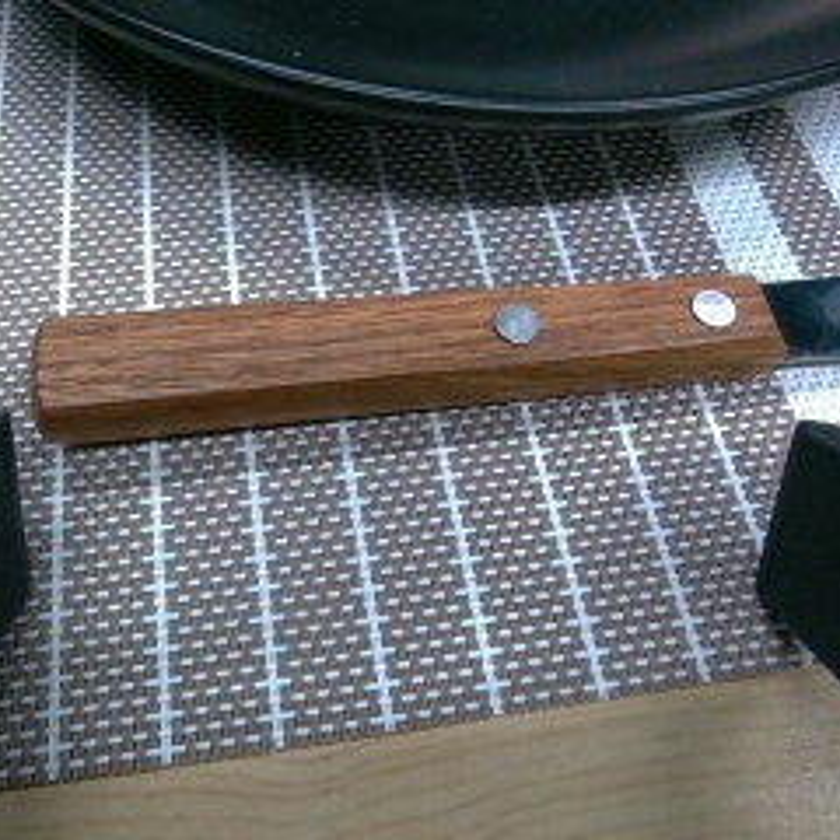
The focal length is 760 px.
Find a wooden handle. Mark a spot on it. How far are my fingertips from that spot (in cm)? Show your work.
Where the fingertips would meet: at (386, 471), depth ≈ 11.4 cm
Wooden handle: at (180, 372), depth ≈ 9.6 cm
Forward = object depth - fingertip depth = 9.6 - 11.4 = -1.8 cm
Right of the fingertips ≈ -2.7 cm
Down from the fingertips ≈ -1.3 cm
Straight-line distance = √(forward² + right² + down²) = √((-1.8)² + (-2.7)² + (-1.3)²) = 3.5 cm
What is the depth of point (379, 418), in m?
0.10
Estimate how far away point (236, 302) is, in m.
0.11
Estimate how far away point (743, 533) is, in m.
0.10
